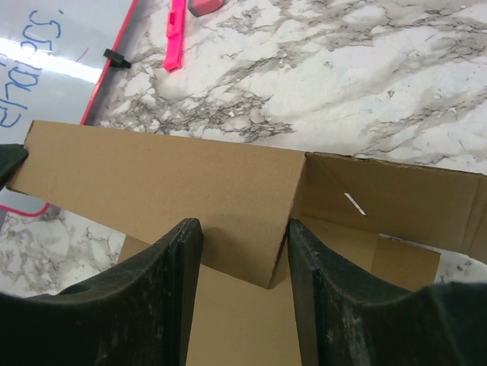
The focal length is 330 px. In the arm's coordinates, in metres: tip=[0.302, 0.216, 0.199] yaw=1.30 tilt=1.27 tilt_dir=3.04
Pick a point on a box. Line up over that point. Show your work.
Box: pixel (139, 181)
Where the gripper would land: (243, 227)
Gap right in the picture ≈ -0.067 m
Gap up in the picture ≈ 0.033 m
Picture right, in the arm's axes = (cos(yaw), sin(yaw)) = (cos(1.30), sin(1.30)) = (0.267, 0.964)
Picture up, in the arm's axes = (-sin(yaw), cos(yaw)) = (-0.964, 0.267)
Move = gap right × picture right + gap up × picture up = -0.067 × (0.267, 0.964) + 0.033 × (-0.964, 0.267) = (-0.050, -0.056) m
New position = tip + move = (0.302, 0.216) + (-0.050, -0.056) = (0.252, 0.160) m
Distance to move = √((-0.050)² + (-0.056)²) = 0.075 m
Lined up to begin with (within 0.02 m)? 0.075 ≥ 0.02, so no
